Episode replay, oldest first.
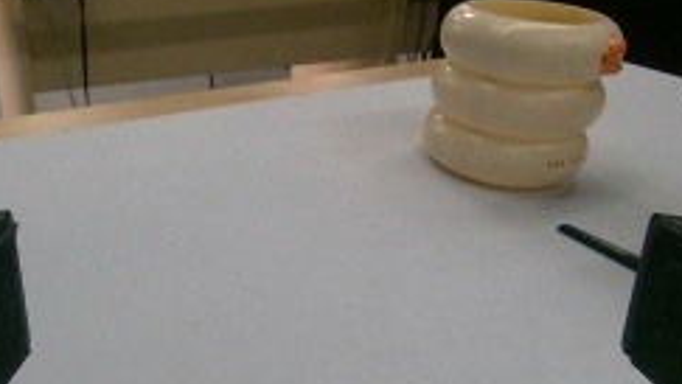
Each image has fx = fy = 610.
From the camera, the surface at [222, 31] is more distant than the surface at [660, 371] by 1.6m.
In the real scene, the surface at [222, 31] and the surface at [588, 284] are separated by 1.6m, point to point.
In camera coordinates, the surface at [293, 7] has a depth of 1.8m.
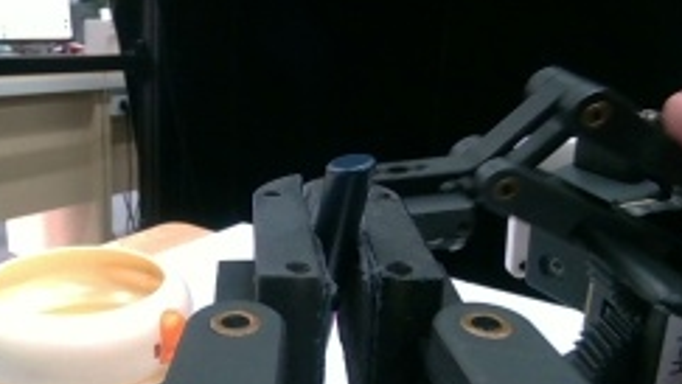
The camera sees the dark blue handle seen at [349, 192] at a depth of 0.1m.
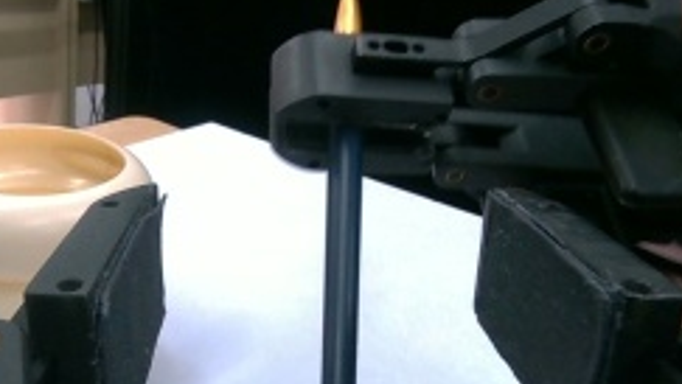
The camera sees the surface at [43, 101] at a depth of 1.8m.
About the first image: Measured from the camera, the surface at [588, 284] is 0.3m away.
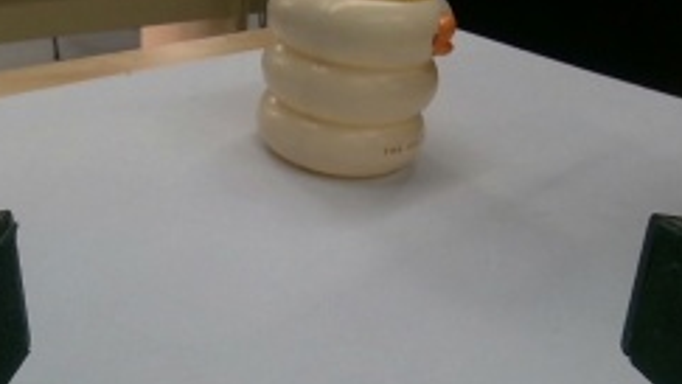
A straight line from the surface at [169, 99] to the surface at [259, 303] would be 0.2m long.
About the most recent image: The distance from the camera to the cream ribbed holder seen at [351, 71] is 0.3m.
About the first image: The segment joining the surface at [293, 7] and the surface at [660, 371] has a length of 1.8m.
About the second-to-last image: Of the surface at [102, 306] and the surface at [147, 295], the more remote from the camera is the surface at [147, 295].
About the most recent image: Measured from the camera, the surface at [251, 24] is 2.0m away.
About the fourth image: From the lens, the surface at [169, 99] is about 0.4m away.
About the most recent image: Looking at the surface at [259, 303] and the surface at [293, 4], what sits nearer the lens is the surface at [259, 303].
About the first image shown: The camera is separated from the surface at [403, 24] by 2.0m.
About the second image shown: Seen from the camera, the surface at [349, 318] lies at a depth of 0.1m.
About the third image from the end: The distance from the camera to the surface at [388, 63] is 1.2m.
